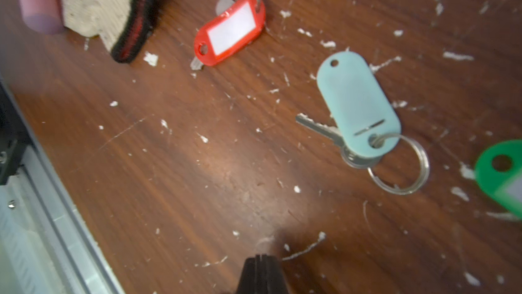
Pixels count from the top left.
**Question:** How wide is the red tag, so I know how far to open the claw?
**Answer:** roughly 24 mm

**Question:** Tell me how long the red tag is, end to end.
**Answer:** roughly 49 mm

